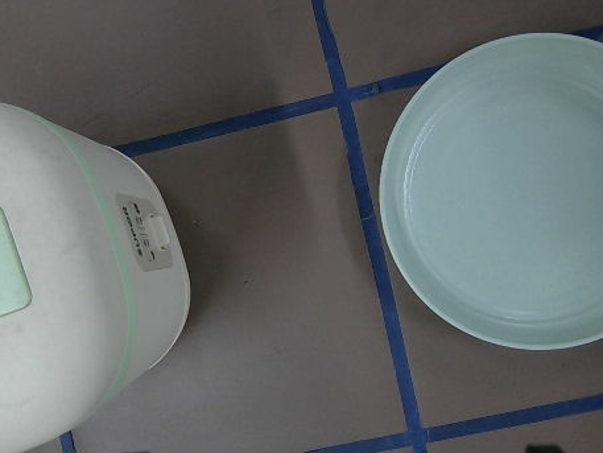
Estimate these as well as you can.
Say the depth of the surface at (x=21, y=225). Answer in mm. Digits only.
252
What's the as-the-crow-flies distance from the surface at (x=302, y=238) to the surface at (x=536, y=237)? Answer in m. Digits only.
0.157
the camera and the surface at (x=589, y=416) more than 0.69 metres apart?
No
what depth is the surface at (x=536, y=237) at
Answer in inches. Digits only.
16.1
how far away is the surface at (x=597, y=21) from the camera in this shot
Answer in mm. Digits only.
412
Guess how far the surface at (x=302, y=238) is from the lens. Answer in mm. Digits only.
427
